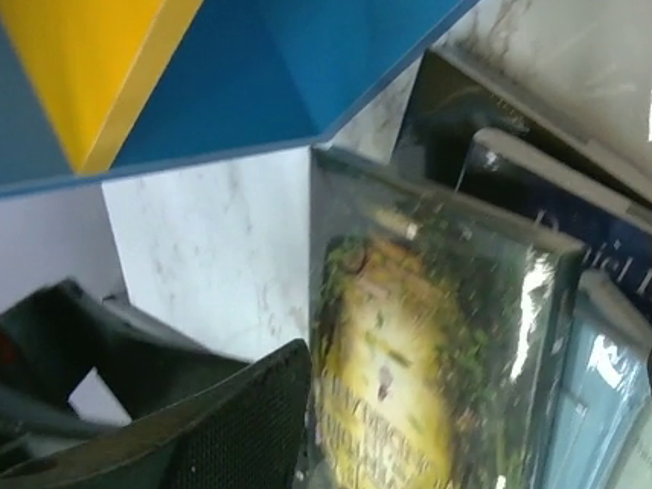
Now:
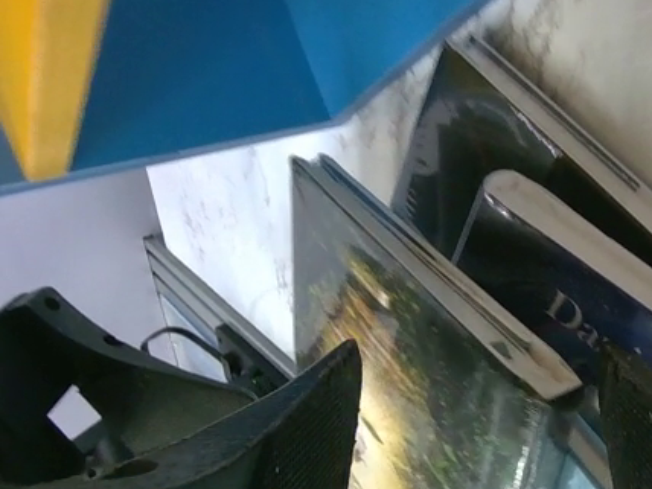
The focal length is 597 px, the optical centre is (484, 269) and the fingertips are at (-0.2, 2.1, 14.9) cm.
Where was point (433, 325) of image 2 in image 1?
[463, 231]
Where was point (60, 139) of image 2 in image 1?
[123, 126]
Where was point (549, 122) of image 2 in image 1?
[514, 100]
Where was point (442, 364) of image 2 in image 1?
[472, 261]
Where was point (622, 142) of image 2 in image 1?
[573, 112]
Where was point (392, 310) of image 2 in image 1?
[421, 236]
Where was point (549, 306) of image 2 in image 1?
[535, 219]
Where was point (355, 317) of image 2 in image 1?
[382, 260]
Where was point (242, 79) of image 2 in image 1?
[247, 100]
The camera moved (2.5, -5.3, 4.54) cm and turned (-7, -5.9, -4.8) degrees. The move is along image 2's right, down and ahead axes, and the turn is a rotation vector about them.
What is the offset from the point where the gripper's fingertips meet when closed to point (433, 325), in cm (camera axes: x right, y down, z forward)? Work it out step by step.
Match in image 1: (463, 231)
Lens distortion: small
Without the rotation = (463, 231) rotated by (7, 5.9, 4.8) degrees = (531, 158)
Parallax in y = 158 - 325 = -167 px
Pixels from centre = 158 - 269 = -111 px
Depth = (focal length * move down - pixels from centre * move ahead) / parallax = (597 * (-5.3) - (-111) * 4.54) / (-167) = (-3164.1 - (-503.94)) / (-167) = -2660.16 / (-167) = 15.9 cm
Right of the camera = (x - centre x) * depth / focal length = (433 - 484) * 15.9 / 597 = -1.4 cm
Down from the camera = (y - centre y) * depth / focal length = (325 - 269) * 15.9 / 597 = 1.5 cm
From the fingertips = (right, down, depth) - fingertips = (-1.4, 1.5, 15.9) - (-0.2, 2.1, 14.9) = (-1.2, -0.6, 1.0) cm
If I closed now, would that point be between the fingertips? maybe
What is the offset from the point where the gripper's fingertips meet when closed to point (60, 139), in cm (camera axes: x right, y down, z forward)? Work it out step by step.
Match in image 1: (123, 126)
Lens distortion: small
Without the rotation = (123, 126) rotated by (7, 5.9, 4.8) degrees = (206, 29)
Parallax in x = 206 - 60 = 146 px
Pixels from centre = 206 - 484 = -278 px
Depth = (focal length * move right - pixels from centre * move ahead) / parallax = (597 * 2.5 - (-278) * 4.54) / 146 = (1492.5 - (-1262.12)) / 146 = 2754.62 / 146 = 18.9 cm
Right of the camera ≈ -13.7 cm
Down from the camera ≈ -4.2 cm
From the fingertips = (right, down, depth) - fingertips = (-13.7, -4.2, 18.9) - (-0.2, 2.1, 14.9) = (-13.5, -6.3, 4.0) cm
If I closed now, would that point be between the fingertips? no
